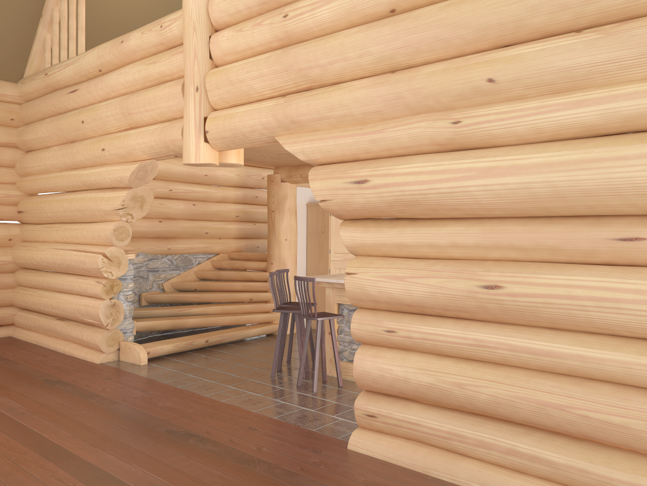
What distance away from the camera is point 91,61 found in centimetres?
798

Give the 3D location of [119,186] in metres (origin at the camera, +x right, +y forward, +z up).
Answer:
(-2.79, 7.66, 0.76)

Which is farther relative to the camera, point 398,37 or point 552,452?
point 398,37

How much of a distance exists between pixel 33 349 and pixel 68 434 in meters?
4.24

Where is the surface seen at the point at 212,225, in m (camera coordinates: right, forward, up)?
(-2.11, 10.66, 0.33)

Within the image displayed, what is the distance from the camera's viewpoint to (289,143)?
539 cm

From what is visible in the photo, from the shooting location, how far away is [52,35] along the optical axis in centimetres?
917

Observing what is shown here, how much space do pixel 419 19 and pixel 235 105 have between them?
2.42 m

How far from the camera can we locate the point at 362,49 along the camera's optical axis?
15.6 ft

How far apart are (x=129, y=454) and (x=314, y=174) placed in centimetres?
284

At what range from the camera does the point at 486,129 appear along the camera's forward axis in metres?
4.06

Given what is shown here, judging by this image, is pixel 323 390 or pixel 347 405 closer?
pixel 347 405

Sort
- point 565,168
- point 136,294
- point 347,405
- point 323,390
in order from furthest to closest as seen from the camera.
point 136,294
point 323,390
point 347,405
point 565,168

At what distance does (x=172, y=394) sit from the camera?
6.31 metres

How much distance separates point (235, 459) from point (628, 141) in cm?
365

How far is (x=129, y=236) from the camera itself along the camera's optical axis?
7.92 metres

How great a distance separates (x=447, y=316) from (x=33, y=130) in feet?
25.8

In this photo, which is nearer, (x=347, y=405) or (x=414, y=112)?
(x=414, y=112)

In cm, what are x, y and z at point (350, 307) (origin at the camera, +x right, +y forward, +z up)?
(35, 703, -81)

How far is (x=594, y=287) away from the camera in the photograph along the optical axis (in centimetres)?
353

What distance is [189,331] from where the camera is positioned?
10.4 m

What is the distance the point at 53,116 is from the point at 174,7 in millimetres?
3167

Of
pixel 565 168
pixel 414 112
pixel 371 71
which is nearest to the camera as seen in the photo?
pixel 565 168
